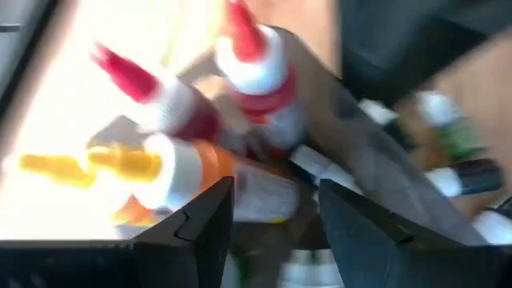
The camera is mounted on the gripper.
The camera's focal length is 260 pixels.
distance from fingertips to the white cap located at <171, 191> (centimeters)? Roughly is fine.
4 cm
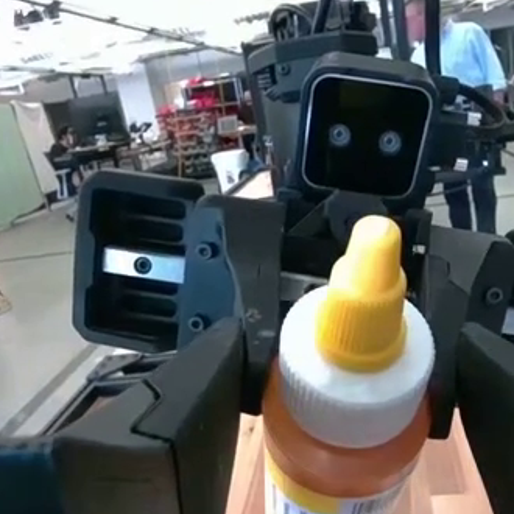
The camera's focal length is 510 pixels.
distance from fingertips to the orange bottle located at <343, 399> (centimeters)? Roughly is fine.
3 cm
